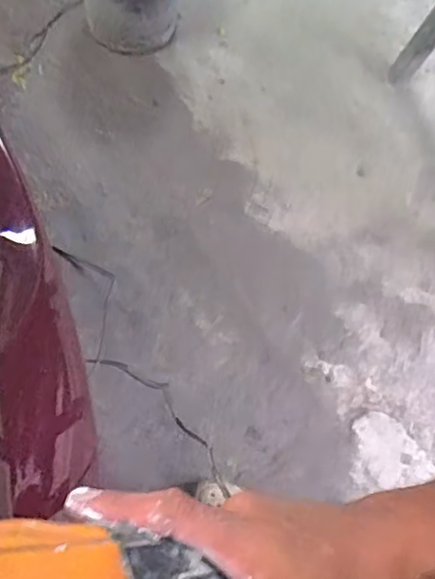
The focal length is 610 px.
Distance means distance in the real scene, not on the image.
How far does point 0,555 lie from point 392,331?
1394 mm

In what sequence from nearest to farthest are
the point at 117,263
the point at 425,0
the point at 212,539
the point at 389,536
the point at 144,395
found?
the point at 212,539 < the point at 389,536 < the point at 144,395 < the point at 117,263 < the point at 425,0

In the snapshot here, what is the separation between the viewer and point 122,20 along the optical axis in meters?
1.488

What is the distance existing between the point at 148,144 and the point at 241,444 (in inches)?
31.10

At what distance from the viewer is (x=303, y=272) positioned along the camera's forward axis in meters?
1.568

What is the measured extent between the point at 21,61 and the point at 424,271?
1.149 meters

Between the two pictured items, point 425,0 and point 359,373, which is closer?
point 359,373

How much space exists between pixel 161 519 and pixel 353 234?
1.379 m

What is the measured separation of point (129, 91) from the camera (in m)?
1.566

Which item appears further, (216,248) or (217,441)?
(216,248)

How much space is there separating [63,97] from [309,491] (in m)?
1.102

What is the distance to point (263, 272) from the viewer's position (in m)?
1.559

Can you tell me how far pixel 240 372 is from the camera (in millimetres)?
1383

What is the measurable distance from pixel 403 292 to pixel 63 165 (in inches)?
34.97

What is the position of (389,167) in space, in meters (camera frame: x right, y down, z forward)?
(0.435, -0.314, 1.656)

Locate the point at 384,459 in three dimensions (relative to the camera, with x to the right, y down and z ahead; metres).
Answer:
(0.347, 0.361, 1.362)

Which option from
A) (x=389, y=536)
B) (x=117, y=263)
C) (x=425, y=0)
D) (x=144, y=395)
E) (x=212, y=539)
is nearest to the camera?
(x=212, y=539)

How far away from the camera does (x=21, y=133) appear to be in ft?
4.819

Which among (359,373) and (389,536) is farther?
(359,373)

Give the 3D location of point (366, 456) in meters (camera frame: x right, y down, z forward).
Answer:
(0.309, 0.356, 1.360)

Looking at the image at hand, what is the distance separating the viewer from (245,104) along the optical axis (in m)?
1.597

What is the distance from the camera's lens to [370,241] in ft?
5.131

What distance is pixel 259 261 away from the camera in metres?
1.550
